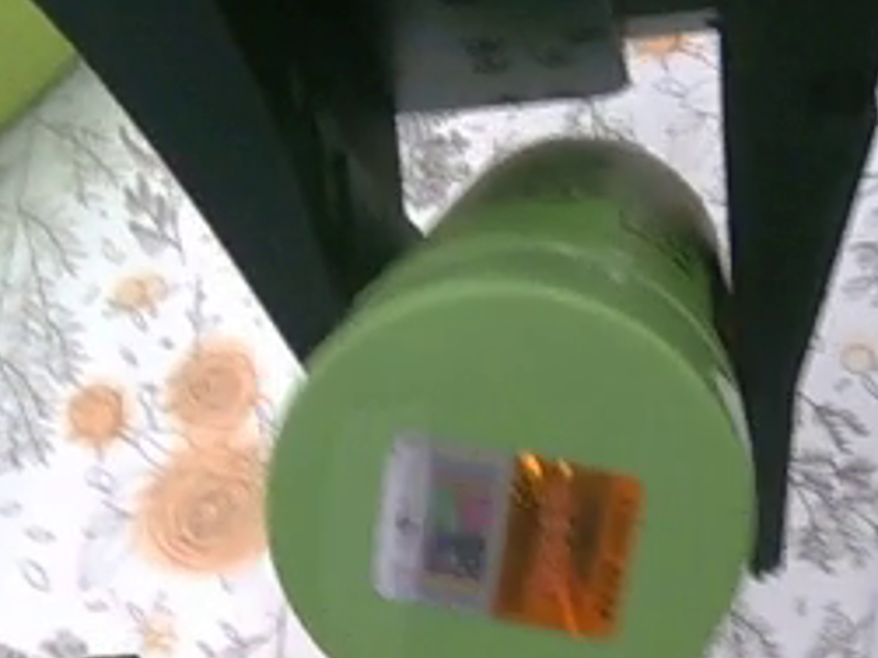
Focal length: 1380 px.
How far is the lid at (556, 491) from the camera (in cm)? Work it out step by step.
Physical size ≈ 4.7 cm
Opposite edges: (270, 482), (749, 498)
Size in the image = √((749 - 270)² + (498 - 482)²) = 479 px
Distance from the camera = focal length × physical size / size in the image = 1380 × 4.7 / 479 = 13.5 cm
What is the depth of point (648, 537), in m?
0.136
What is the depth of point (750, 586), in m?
0.369
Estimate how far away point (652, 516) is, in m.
0.135
